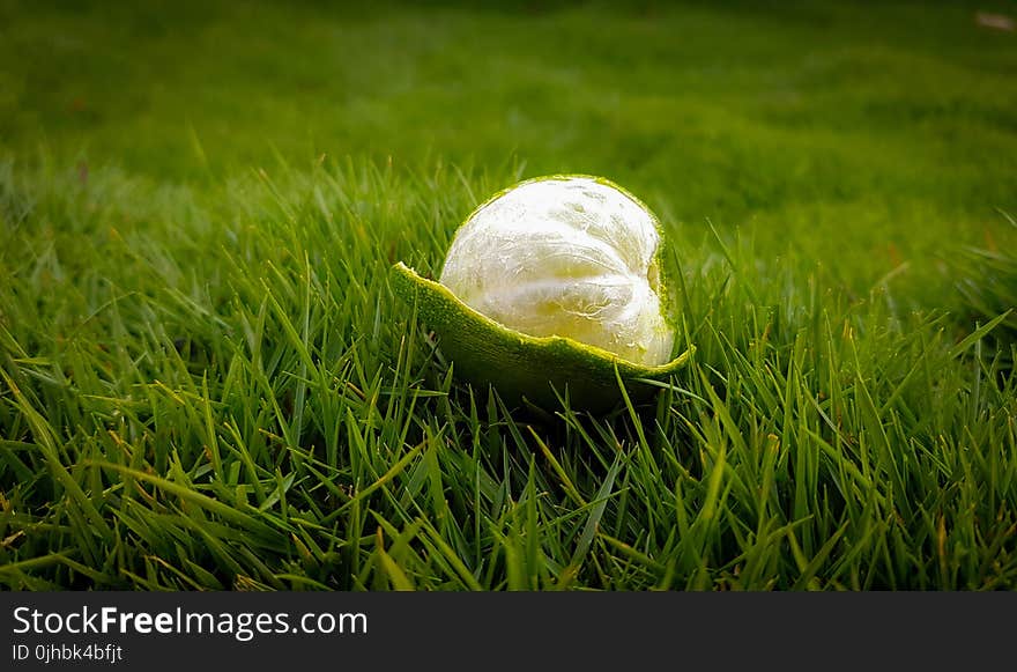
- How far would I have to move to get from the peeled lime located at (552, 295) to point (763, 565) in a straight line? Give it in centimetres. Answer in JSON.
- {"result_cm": 6.7}
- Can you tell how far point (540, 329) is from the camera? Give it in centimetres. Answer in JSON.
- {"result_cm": 23.9}
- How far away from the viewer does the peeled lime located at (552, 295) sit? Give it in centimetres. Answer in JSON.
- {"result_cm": 23.8}
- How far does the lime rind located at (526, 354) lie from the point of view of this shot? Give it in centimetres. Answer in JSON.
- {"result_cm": 23.4}
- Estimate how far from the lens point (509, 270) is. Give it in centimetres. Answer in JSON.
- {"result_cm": 24.0}
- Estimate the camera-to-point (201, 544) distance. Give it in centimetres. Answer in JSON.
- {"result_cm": 22.9}
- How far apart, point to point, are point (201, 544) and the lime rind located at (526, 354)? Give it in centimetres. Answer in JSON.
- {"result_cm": 7.4}
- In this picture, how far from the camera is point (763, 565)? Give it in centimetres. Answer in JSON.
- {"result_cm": 21.5}
